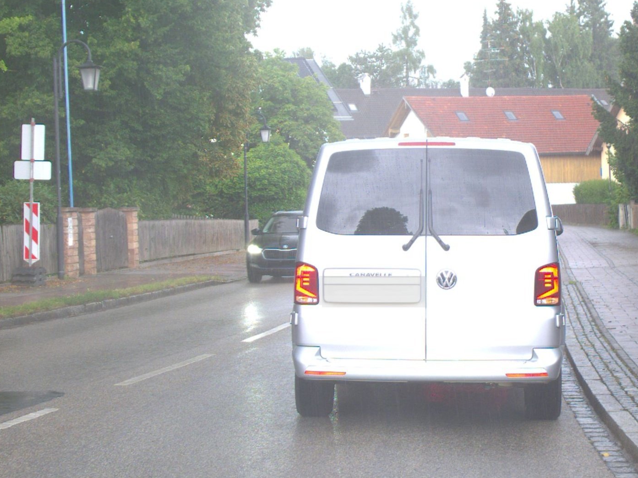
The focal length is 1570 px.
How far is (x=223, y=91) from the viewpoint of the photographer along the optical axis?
3763 centimetres

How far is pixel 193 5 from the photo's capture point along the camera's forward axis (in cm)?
3641

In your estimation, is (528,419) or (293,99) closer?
(528,419)

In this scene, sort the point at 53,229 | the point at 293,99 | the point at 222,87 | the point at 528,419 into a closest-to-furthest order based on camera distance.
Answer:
the point at 528,419, the point at 53,229, the point at 222,87, the point at 293,99

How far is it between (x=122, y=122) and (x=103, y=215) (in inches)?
157

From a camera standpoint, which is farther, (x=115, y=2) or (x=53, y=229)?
(x=115, y=2)

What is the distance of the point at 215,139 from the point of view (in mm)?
43560

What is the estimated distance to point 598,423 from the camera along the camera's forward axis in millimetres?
9973

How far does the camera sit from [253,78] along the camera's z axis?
42.7 meters

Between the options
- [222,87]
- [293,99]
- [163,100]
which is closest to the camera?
[163,100]

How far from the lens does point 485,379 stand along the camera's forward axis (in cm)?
1000

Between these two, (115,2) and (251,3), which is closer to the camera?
(115,2)

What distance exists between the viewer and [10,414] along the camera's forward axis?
1126 cm

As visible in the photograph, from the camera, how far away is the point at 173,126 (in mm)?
37505

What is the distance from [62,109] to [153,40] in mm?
2519

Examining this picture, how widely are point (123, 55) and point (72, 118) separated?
4.75 metres

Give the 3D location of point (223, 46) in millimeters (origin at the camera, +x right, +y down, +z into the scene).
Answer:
(-2338, -4664, 38315)

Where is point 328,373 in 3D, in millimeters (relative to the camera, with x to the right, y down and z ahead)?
(60, 865, 10177)

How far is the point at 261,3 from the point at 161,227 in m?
8.13

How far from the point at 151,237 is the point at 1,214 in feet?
27.8

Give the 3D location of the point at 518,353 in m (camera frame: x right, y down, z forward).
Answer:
(1.28, 0.73, 10.06)

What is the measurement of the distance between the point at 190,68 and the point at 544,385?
27224mm

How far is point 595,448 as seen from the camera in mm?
9904
